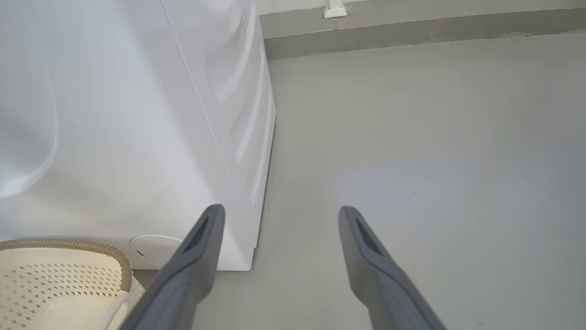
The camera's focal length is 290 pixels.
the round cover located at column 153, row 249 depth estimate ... 14.4 inches
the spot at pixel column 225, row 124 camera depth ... 12.7 inches
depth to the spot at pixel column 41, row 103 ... 8.8 inches
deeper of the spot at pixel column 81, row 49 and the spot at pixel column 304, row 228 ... the spot at pixel column 304, row 228
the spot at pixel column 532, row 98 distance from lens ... 23.9 inches
